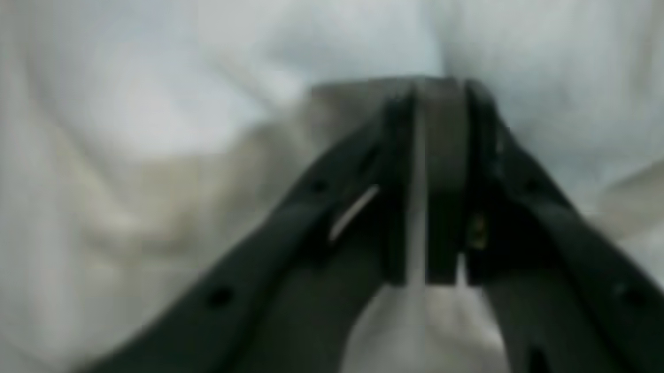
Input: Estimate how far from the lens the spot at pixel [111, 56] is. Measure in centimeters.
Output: 12.5 centimeters.
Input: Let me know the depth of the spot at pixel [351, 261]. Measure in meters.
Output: 0.087 meters.
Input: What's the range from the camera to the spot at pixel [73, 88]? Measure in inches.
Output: 5.0 inches.
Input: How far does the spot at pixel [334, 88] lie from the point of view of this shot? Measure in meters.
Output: 0.122 meters.
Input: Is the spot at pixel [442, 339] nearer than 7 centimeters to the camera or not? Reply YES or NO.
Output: NO.
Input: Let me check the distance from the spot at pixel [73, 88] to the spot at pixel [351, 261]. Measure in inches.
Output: 3.3 inches.
